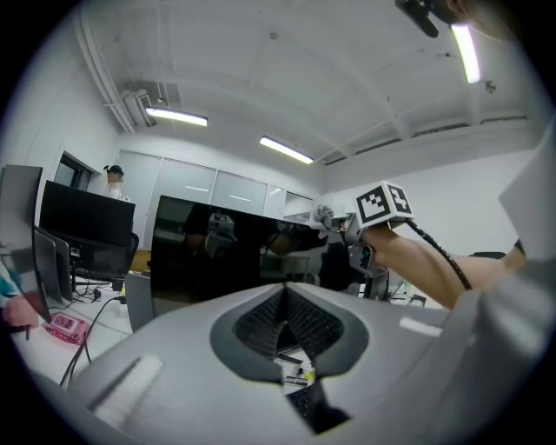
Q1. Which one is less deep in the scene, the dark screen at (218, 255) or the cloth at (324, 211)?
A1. the dark screen

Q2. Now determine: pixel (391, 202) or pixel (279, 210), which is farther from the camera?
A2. pixel (279, 210)

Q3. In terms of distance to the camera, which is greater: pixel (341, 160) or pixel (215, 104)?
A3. pixel (341, 160)

